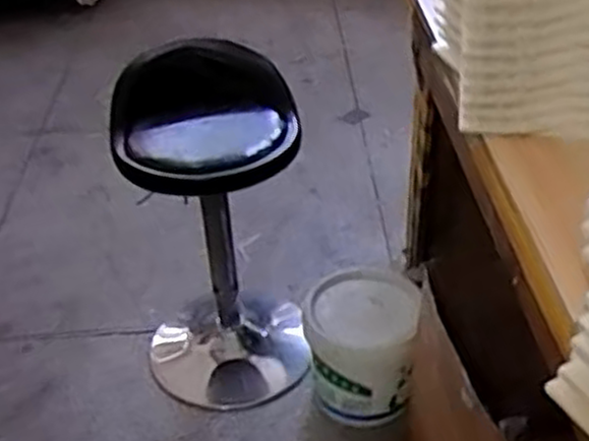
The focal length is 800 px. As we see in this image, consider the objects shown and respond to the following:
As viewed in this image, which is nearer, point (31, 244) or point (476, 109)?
point (476, 109)

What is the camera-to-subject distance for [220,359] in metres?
1.656

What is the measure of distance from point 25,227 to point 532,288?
154.3 centimetres

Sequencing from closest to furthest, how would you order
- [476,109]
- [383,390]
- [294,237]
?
[476,109], [383,390], [294,237]

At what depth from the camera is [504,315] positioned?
1201 mm

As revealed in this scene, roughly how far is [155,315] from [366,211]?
0.592 m

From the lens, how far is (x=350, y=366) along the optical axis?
1.473 m

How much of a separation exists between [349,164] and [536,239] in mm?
1215

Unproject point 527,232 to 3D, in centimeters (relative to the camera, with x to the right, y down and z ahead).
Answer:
(28.9, 1.5, 98.5)

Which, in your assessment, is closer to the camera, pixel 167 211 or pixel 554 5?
pixel 554 5

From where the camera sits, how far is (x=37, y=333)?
1803mm

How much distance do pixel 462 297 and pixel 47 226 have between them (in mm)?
1330

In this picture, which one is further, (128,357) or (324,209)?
(324,209)

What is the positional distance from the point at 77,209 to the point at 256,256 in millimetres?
535

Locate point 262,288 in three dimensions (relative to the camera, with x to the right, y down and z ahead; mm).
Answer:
(-76, 164, 1942)

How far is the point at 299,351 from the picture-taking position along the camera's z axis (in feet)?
5.561

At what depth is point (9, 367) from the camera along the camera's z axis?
177.3 centimetres

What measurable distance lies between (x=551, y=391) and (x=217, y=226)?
1024mm

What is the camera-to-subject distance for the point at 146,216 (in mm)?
2180

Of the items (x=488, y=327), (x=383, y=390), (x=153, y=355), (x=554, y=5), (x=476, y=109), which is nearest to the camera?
(x=554, y=5)

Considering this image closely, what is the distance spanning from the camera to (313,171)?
7.044 ft

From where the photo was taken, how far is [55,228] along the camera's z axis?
217.7 centimetres

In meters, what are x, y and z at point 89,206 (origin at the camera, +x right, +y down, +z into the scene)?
(-0.555, -0.037, 2.183)
